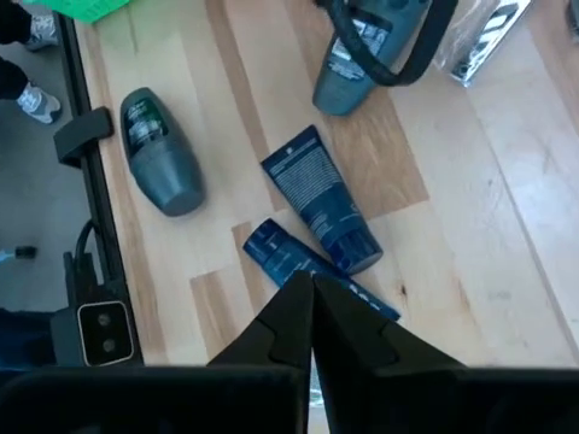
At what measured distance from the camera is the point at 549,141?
23.3cm

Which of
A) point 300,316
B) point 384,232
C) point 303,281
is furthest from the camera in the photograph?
point 384,232

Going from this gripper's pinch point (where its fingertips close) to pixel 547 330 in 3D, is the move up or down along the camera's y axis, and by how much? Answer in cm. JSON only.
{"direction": "down", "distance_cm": 4.5}

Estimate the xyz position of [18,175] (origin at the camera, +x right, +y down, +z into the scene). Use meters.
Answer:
(-1.027, -0.158, 1.436)

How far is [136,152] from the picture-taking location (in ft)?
0.869

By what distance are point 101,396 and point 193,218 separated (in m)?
0.264

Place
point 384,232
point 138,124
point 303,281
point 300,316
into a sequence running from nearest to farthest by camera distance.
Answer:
point 300,316, point 303,281, point 384,232, point 138,124

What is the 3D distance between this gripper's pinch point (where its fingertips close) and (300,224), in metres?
0.159

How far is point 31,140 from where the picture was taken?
4.725 feet

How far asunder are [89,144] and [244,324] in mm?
201

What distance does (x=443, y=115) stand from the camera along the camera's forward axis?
251mm

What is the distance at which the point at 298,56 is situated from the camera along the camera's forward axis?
284 millimetres

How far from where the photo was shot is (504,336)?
8.95 inches

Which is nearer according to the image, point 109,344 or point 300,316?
point 300,316

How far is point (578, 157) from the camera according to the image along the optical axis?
8.97 inches

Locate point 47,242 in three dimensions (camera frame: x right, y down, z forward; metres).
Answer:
(-0.862, 0.093, 1.355)

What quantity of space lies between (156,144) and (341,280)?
15.3 centimetres

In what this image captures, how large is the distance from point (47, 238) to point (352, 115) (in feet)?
4.678

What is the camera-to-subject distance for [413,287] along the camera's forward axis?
9.62 inches

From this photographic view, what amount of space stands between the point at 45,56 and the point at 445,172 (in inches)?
67.84

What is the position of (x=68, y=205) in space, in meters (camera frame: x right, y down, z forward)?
(-0.783, -0.040, 1.350)

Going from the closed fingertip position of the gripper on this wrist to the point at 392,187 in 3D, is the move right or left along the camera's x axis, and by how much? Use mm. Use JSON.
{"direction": "right", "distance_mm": 60}

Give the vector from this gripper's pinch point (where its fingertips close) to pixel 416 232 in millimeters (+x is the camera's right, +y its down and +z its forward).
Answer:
(73, -10, 138)

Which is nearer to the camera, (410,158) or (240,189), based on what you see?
(410,158)

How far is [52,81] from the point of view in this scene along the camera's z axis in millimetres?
1453

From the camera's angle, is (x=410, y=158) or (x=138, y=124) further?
(x=138, y=124)

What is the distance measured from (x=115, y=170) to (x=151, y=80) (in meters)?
0.080
